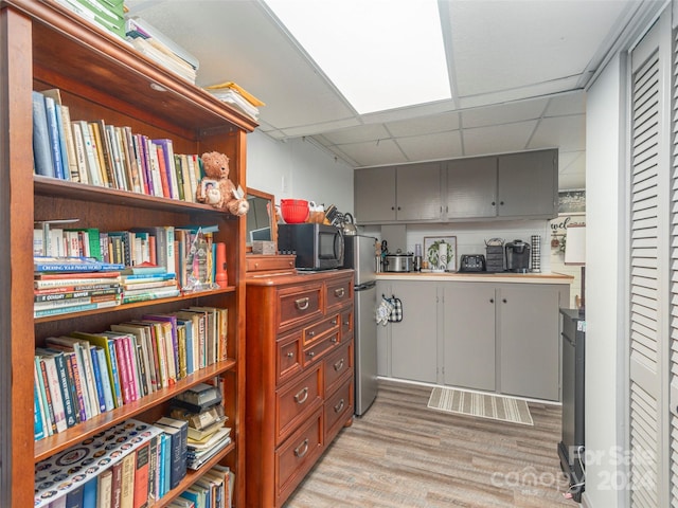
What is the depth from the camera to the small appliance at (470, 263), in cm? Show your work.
Opposite edges: (459, 263), (485, 263)
Physical size across the view: about 29.2 cm
Apparent size = 485 - 459 = 26 px
Focal length: about 320 px
Depth = focal length * physical size / apparent size = 320 * 29.2 / 26 = 359.4 cm
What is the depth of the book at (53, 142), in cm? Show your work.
Opposite edges: (50, 97), (60, 178)
Physical size across the view: about 22.5 cm
Apparent size = sqrt((60 - 50)^2 + (178 - 97)^2) = 82 px
Depth = focal length * physical size / apparent size = 320 * 22.5 / 82 = 87.8 cm
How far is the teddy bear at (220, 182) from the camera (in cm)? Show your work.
Opposite edges: (223, 153), (223, 210)
Physical size across the view: about 24.6 cm
Apparent size = 210 - 153 = 57 px
Depth = focal length * physical size / apparent size = 320 * 24.6 / 57 = 138.1 cm
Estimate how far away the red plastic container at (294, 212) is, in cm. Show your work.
Opposite edges: (280, 210), (309, 210)
Physical size across the view: about 20.2 cm
Apparent size = 309 - 280 = 29 px
Depth = focal length * physical size / apparent size = 320 * 20.2 / 29 = 222.9 cm
